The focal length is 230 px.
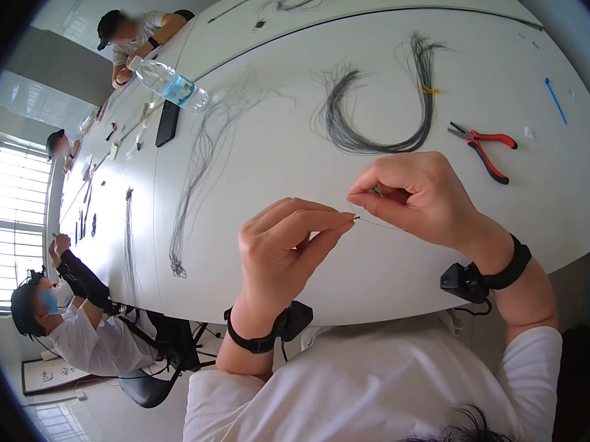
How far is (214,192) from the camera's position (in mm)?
403

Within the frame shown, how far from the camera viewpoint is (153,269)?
1.541ft

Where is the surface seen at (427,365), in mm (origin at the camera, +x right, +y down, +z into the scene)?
(141, 161, 178)

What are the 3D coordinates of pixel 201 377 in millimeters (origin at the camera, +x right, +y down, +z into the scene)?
(-140, 223, 247)

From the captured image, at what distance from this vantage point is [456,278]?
19.8 centimetres

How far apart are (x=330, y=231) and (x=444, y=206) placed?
0.312ft

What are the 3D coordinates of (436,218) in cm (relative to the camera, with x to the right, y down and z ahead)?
(10.9, -0.2, 15.0)

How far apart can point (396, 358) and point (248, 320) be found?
171mm

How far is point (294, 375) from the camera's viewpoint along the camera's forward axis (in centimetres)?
21.5

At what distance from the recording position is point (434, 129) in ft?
0.877

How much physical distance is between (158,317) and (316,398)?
102.7 cm

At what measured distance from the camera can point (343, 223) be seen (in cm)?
18.2

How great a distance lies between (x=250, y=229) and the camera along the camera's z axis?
18.0 centimetres

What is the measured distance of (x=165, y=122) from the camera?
1.637 feet

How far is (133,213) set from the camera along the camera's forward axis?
1.759ft
